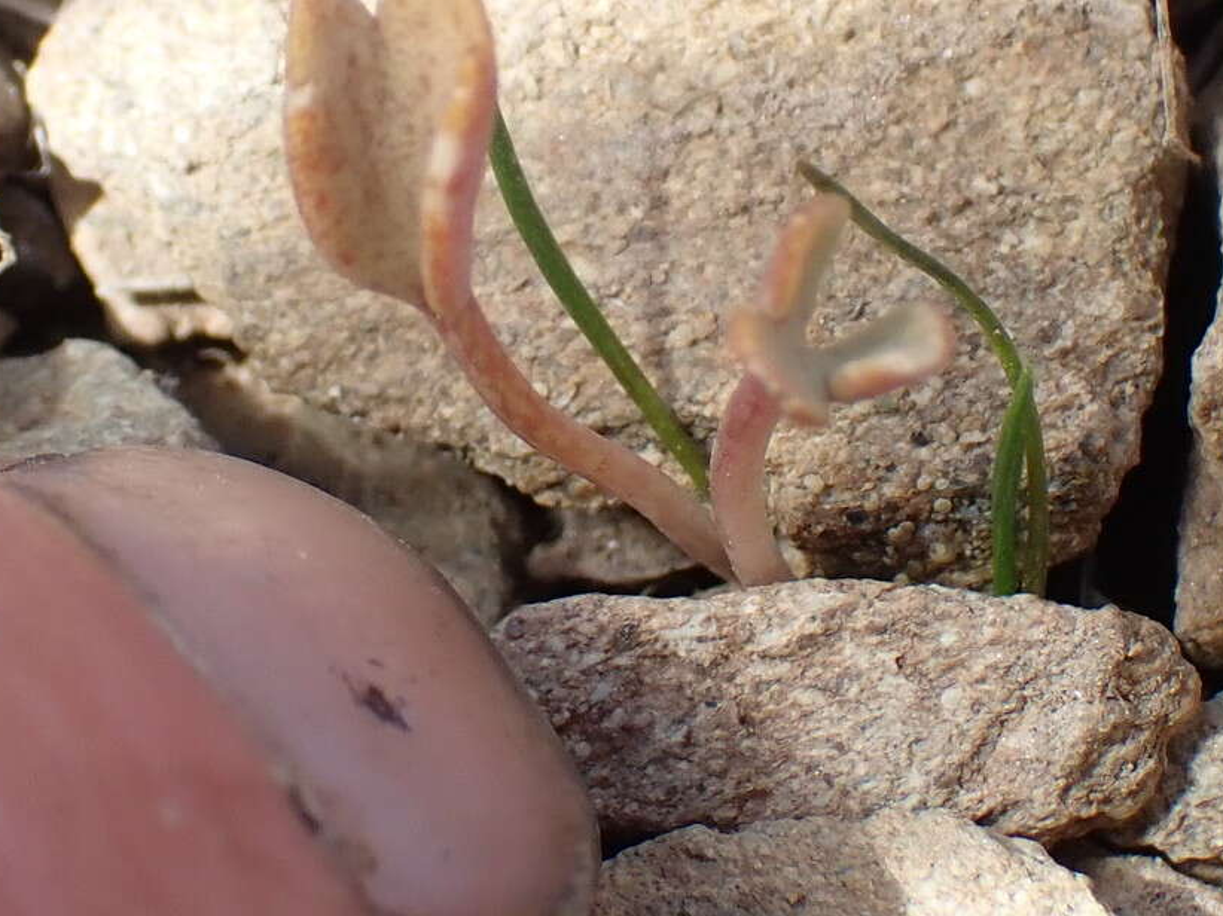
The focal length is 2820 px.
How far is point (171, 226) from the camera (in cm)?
7.4
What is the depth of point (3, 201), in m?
0.08
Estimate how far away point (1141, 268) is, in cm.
6.8
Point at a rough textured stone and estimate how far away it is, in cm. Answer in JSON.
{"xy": [671, 165], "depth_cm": 7.0}
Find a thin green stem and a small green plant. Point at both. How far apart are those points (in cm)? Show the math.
Thin green stem: pixel (1013, 418), depth ≈ 6.4 cm
Small green plant: pixel (418, 249), depth ≈ 5.8 cm
Difference in the image plane ≈ 1.4 cm
Depth difference = 6.4 - 5.8 = 0.6 cm
Distance = √(difference in the image plane² + depth difference²) = √(1.4² + 0.6²) = 1.5 cm
